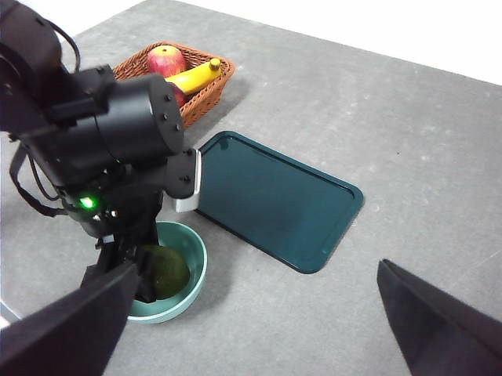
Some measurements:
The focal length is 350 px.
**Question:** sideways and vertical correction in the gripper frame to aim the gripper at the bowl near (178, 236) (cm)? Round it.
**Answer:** 9 cm left / 14 cm down

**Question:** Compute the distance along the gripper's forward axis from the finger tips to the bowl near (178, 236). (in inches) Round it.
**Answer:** 11 in

